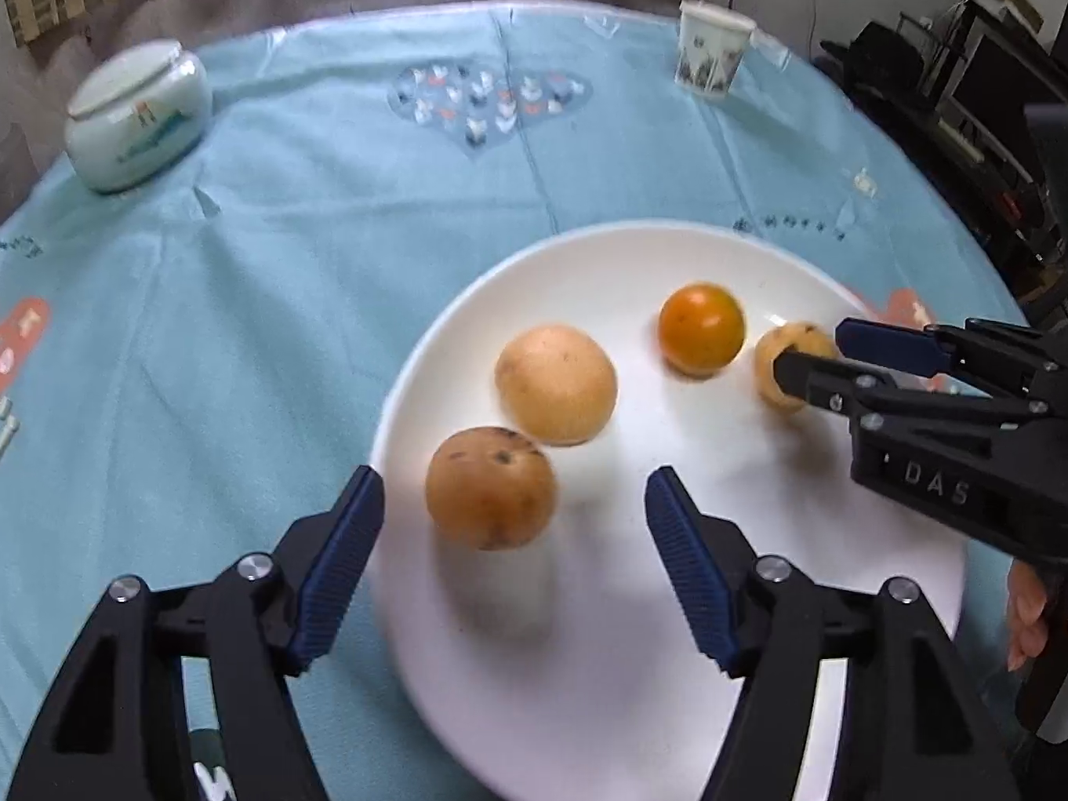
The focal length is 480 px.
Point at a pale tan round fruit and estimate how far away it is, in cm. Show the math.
Location: (553, 378)
Endpoints: (530, 330), (585, 440)
Size in pixels = sqrt((585 - 530)**2 + (440 - 330)**2) = 123 px
Actual size ~ 4.5 cm
Depth = focal length * actual size / size in pixels = 480 * 4.5 / 123 = 17.6 cm
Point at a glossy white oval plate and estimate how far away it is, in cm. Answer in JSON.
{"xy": [550, 661], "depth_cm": 13.7}
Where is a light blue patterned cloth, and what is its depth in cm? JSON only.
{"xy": [236, 311], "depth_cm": 21.4}
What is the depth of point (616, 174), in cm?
29.4
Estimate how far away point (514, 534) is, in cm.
13.6
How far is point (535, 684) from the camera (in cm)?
13.1
